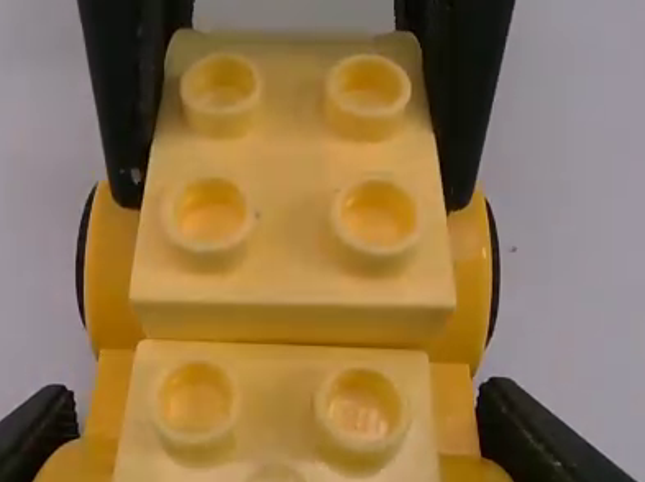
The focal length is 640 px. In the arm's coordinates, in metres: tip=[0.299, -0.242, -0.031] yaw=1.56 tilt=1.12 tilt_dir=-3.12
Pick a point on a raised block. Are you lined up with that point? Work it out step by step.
Raised block: pixel (271, 443)
Spot straight below the gripper: (279, 418)
Error right in the picture ≈ 0.001 m
Error up in the picture ≈ -0.013 m
Picture right, in the arm's axes = (cos(yaw), sin(yaw)) = (cos(1.56), sin(1.56)) = (0.011, 1.000)
Picture up, in the arm's axes = (-sin(yaw), cos(yaw)) = (-1.000, 0.011)
Move = error right × picture right + error up × picture up = 0.001 × (0.011, 1.000) + (-0.013) × (-1.000, 0.011) = (0.013, 0.001) m
Goal = tip + move = (0.299, -0.242) + (0.013, 0.001) = (0.312, -0.241) m
Distance to move = √(0.013² + 0.001²) = 0.013 m
Lined up (within 0.02 m)? 0.013 < 0.02, so yes
